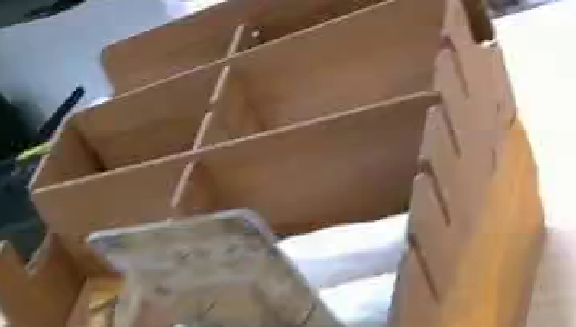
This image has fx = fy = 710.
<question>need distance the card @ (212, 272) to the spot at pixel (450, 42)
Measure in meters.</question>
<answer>0.109</answer>
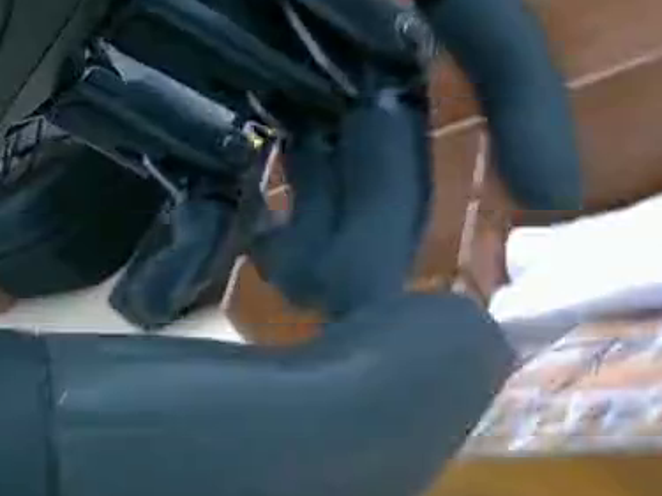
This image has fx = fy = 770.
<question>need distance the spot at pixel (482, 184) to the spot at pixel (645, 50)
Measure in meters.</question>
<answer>0.073</answer>
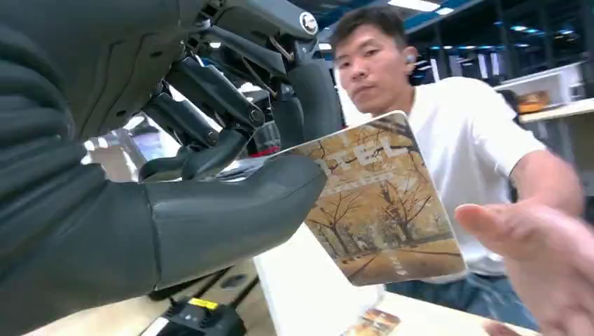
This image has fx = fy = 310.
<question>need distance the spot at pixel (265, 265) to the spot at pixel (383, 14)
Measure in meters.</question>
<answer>0.508</answer>
